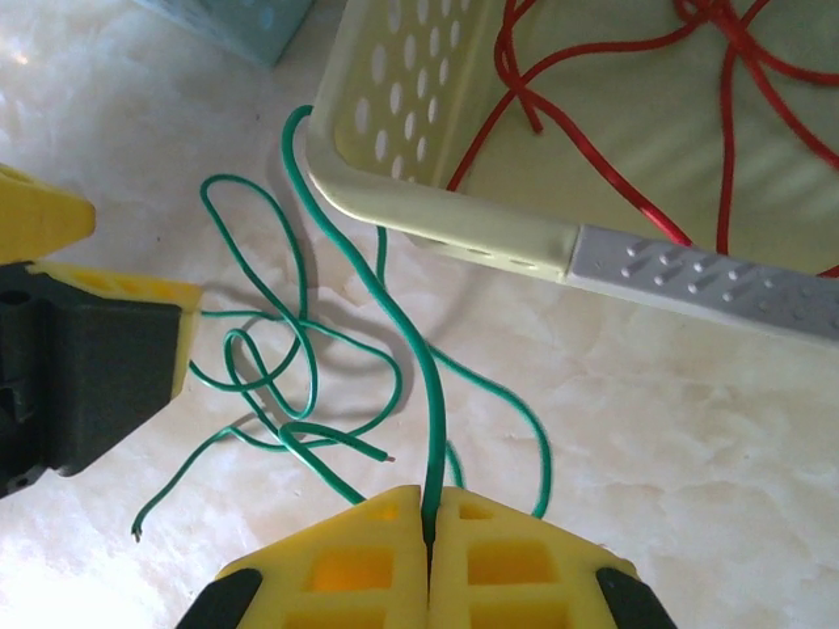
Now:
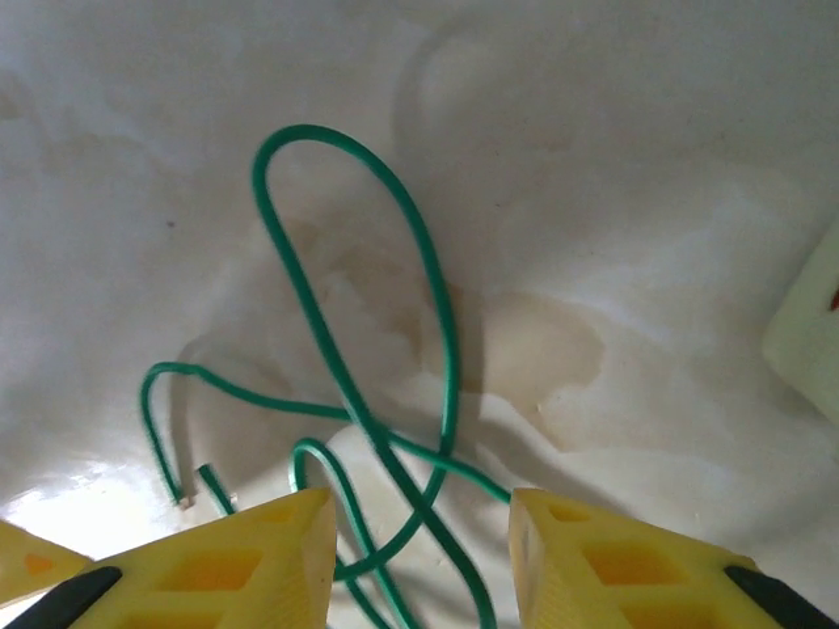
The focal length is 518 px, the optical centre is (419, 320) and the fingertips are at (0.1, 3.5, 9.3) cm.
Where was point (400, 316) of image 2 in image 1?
[276, 259]
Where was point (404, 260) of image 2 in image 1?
[276, 232]
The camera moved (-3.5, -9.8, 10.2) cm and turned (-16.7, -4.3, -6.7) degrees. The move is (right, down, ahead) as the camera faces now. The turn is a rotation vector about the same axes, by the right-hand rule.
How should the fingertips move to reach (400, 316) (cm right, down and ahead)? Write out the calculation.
Match in image 1: (276, 259)
Lens distortion: small
Without the rotation = (276, 259) rotated by (16.7, 4.3, 6.7) degrees = (325, 83)
Shift in y = 83 - 316 = -233 px
Pixels from centre = 83 - 320 = -237 px
Depth = (focal length * move down - pixels from centre * move ahead) / shift = (518 * (-9.8) - (-237) * 10.2) / (-233) = (-5076.4 - (-2417.4)) / (-233) = -2659 / (-233) = 11.4 cm
Right of the camera = (x - centre x) * depth / focal length = (400 - 419) * 11.4 / 518 = -0.4 cm
Down from the camera = (y - centre y) * depth / focal length = (316 - 320) * 11.4 / 518 = -0.1 cm
From the fingertips = (right, down, depth) - fingertips = (-0.4, -0.1, 11.4) - (0.1, 3.5, 9.3) = (-0.5, -3.6, 2.1) cm
Between the fingers? no
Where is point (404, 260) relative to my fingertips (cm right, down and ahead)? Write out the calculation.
Match in image 1: (276, 232)
Lens distortion: small
Without the rotation = (276, 232) rotated by (16.7, 4.3, 6.7) degrees = (326, 51)
Shift in y = 51 - 260 = -209 px
Pixels from centre = 51 - 320 = -269 px
Depth = (focal length * move down - pixels from centre * move ahead) / shift = (518 * (-9.8) - (-269) * 10.2) / (-209) = (-5076.4 - (-2743.8)) / (-209) = -2332.6 / (-209) = 11.2 cm
Right of the camera = (x - centre x) * depth / focal length = (404 - 419) * 11.2 / 518 = -0.3 cm
Down from the camera = (y - centre y) * depth / focal length = (260 - 320) * 11.2 / 518 = -1.3 cm
From the fingertips = (right, down, depth) - fingertips = (-0.3, -1.3, 11.2) - (0.1, 3.5, 9.3) = (-0.4, -4.8, 1.9) cm
Between the fingers? no
